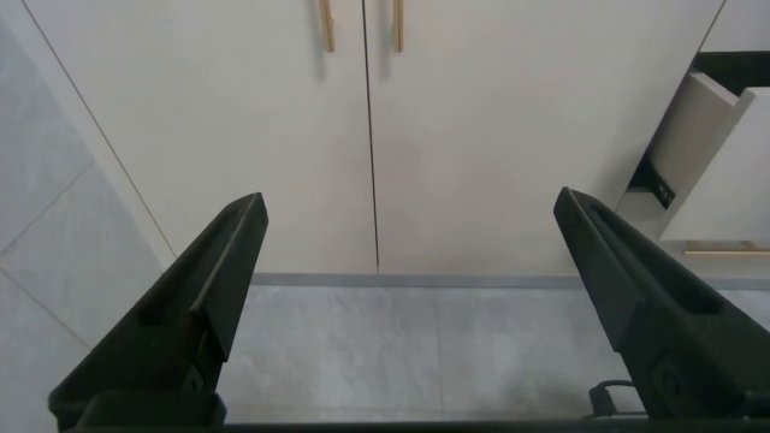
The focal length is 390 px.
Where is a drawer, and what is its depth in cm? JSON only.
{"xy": [710, 146], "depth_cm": 45.8}
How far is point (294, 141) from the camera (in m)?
0.558
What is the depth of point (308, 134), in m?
0.550
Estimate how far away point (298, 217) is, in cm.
66.1
